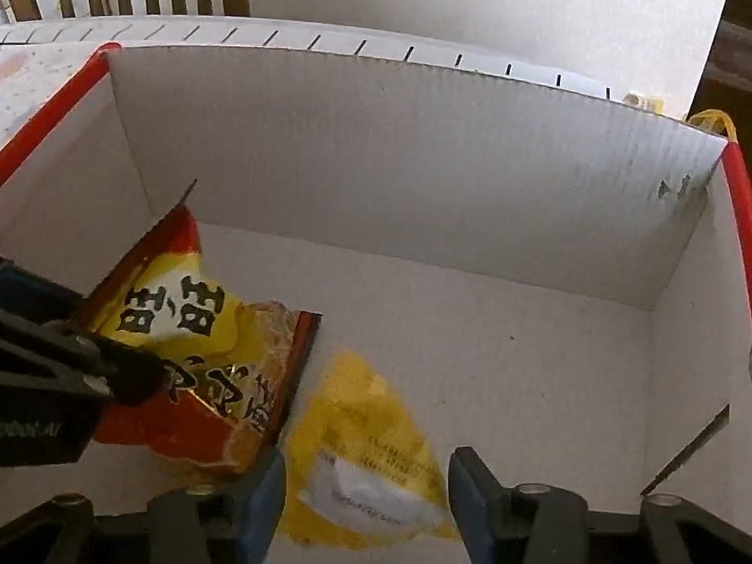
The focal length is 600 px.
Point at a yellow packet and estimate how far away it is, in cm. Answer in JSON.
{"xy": [366, 483], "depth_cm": 13.2}
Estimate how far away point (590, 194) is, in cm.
23.4
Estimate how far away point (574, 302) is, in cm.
27.5
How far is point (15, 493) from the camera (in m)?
0.218
